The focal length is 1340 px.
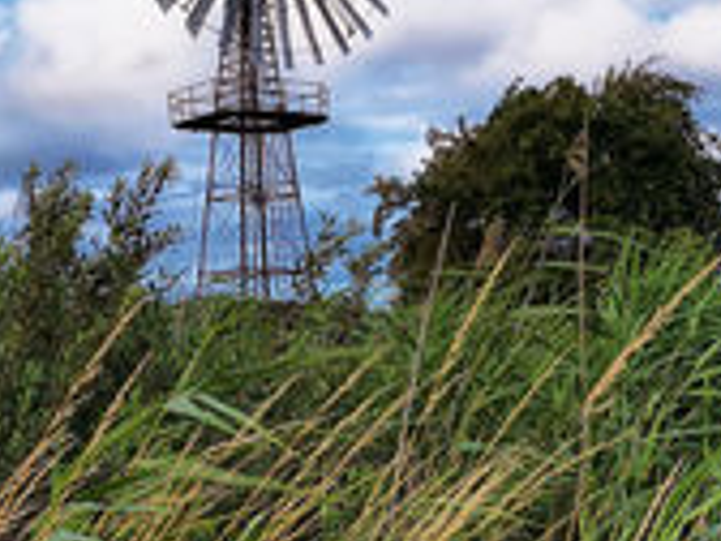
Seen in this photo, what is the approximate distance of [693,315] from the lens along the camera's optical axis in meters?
5.26

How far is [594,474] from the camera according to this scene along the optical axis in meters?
4.83

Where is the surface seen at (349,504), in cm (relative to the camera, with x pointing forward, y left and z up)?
(477, 5, -83)

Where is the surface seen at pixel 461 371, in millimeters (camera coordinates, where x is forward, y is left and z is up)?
(5436, -390, -405)

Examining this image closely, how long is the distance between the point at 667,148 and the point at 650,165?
60 centimetres

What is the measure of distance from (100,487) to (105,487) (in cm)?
36

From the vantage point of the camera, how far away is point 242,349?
21.3 feet

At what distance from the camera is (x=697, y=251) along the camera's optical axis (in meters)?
6.60

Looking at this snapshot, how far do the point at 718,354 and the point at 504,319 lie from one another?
2.97ft

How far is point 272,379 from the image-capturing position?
232 inches

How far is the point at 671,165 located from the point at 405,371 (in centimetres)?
2914

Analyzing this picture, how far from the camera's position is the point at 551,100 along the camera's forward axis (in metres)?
35.4

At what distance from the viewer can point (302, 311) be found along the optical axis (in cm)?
681

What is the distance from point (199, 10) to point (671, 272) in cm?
2985

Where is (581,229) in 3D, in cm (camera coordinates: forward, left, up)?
(583, -92, 17)

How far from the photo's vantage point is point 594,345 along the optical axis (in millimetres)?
5370

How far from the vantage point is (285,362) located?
5692mm
